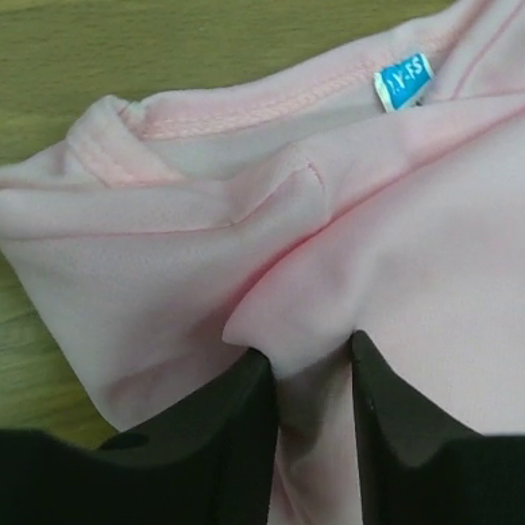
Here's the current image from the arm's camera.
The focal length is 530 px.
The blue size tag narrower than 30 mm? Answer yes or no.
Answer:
Yes
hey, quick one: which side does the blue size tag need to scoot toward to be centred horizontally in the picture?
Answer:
Left
